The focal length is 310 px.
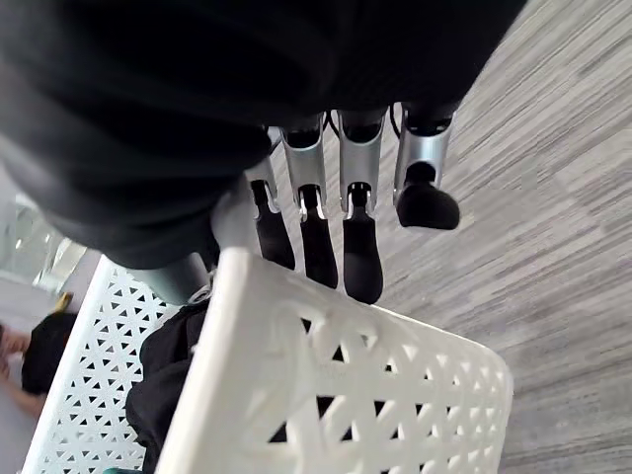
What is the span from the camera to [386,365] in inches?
4.01

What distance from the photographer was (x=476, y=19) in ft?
0.198

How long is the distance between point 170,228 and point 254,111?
35 millimetres

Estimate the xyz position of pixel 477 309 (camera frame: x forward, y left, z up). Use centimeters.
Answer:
(61.7, -34.8, -11.3)

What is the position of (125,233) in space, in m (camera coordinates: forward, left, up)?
(0.070, 0.039, 0.004)

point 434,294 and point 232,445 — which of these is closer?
point 232,445

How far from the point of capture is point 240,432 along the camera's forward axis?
6.6cm

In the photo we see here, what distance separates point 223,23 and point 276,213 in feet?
0.337

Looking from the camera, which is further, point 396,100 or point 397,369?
point 397,369

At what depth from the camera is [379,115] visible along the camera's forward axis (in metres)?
0.114

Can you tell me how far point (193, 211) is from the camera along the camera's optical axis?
0.074 meters

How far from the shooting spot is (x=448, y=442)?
123 millimetres

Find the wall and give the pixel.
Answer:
(346, 385)

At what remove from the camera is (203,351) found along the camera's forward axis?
6.6 centimetres

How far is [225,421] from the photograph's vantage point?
6.7cm

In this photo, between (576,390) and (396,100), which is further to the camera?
(576,390)

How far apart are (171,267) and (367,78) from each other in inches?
2.81

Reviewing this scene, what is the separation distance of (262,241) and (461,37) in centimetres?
10.0
